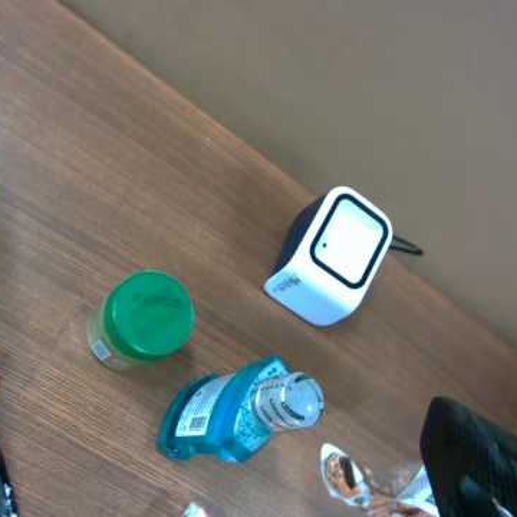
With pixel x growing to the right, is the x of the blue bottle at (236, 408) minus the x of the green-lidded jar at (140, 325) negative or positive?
Positive
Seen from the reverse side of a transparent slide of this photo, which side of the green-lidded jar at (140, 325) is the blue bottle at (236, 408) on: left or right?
Left
